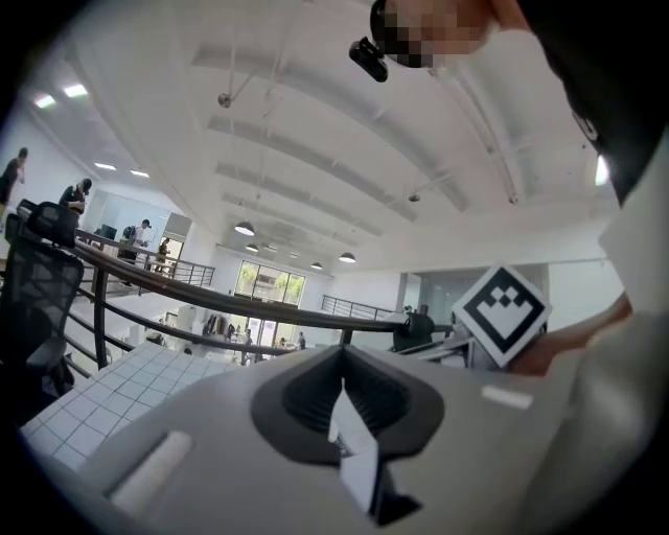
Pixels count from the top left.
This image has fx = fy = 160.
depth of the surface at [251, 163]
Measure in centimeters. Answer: The depth is 315.4cm.
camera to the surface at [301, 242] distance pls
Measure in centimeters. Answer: Somewhere near 626.4cm.
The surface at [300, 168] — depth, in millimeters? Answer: The depth is 3234mm.
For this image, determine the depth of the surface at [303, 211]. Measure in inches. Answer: 188.7in from the camera.
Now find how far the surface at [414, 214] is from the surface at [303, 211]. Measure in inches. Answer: I'd say 132.2in.
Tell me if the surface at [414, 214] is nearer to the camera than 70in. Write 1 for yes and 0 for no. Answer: 0
